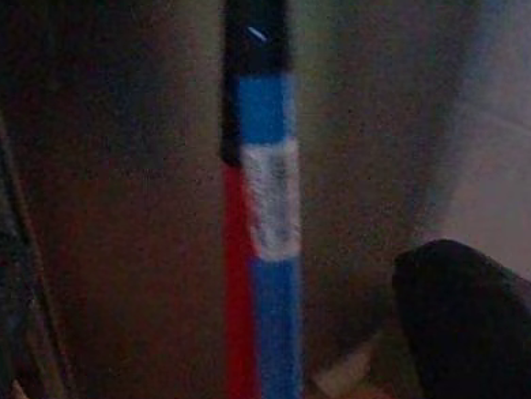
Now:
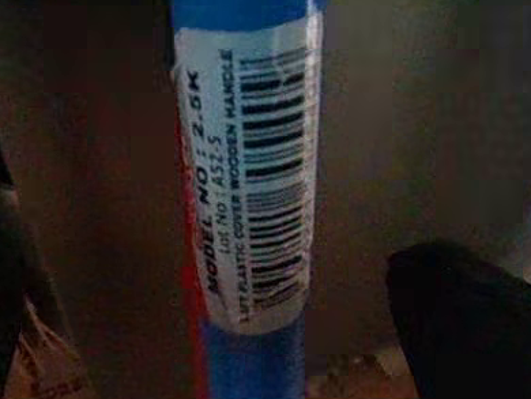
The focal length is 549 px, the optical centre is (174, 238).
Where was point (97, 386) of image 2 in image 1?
out of view
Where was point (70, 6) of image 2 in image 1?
[82, 124]
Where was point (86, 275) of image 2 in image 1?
[87, 327]
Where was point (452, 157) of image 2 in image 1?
[348, 204]
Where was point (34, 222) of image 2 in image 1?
[50, 286]
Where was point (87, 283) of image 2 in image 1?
[88, 334]
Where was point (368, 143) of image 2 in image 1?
hidden
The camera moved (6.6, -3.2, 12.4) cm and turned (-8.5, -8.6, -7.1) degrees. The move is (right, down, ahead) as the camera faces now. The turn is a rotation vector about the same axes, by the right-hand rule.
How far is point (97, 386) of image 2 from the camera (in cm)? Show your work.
Match in image 1: out of view, so can't triangulate
Depth by eye ≈ 60.6 cm
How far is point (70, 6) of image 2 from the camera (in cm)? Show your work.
Match in image 1: (82, 124)
Lens distortion: small
With the camera's turn undone = (82, 124) rotated by (8.5, 8.6, 7.1) degrees = (183, 32)
Disparity in x = 183 - 70 = 113 px
Pixels from centre = 183 - 174 = 9 px
Depth = (focal length × move right - pixels from centre × move ahead) / disparity = (549 × 6.6 - 9 × 12.4) / 113 = (3623.4 - 111.6) / 113 = 3511.8 / 113 = 31.1 cm
